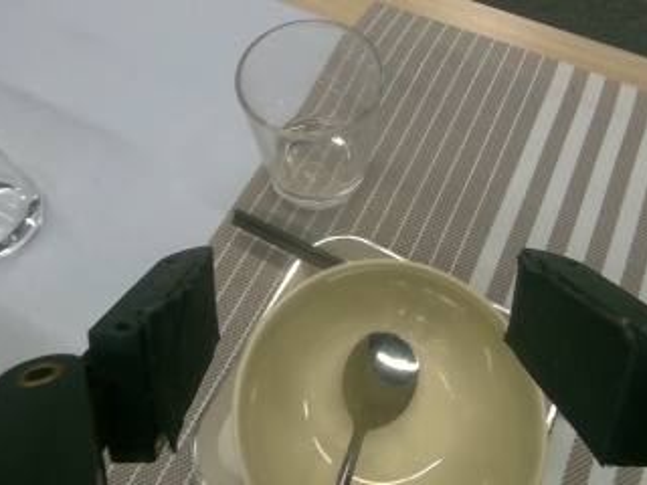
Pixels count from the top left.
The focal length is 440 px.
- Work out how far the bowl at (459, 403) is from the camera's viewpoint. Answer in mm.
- About 215 millimetres.
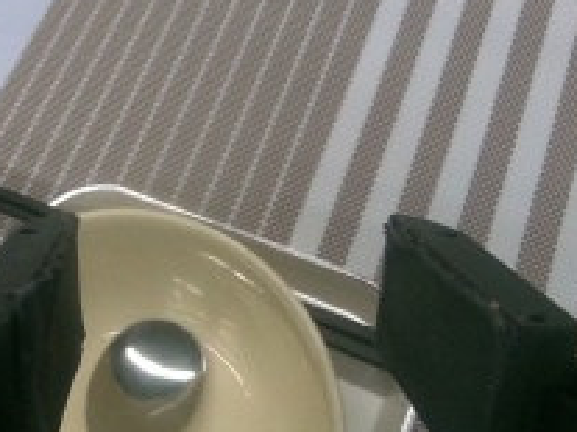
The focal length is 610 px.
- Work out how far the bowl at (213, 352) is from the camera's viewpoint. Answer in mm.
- About 207 millimetres.
